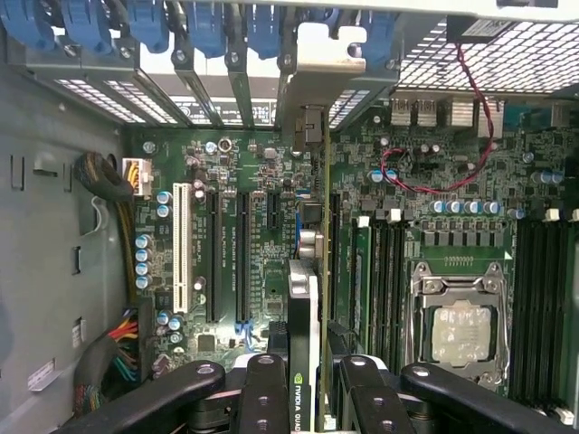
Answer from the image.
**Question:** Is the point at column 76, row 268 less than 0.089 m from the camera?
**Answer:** No.

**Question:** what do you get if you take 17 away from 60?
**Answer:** it's 43

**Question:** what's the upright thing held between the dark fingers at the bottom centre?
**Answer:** it's an nvidia quadro graphics card.

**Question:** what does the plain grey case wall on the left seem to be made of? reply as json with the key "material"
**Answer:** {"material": "metal"}

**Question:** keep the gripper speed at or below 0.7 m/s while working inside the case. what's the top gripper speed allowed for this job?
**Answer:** the gripper can go up to 0.7 m/s.

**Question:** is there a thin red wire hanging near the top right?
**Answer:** yes, a thin red wire hangs down there.

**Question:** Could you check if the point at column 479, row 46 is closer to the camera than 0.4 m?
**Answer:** Yes.

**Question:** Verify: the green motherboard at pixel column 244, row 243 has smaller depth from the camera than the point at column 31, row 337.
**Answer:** No.

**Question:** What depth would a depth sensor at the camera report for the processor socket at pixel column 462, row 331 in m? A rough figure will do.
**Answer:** Approximately 0.25 m.

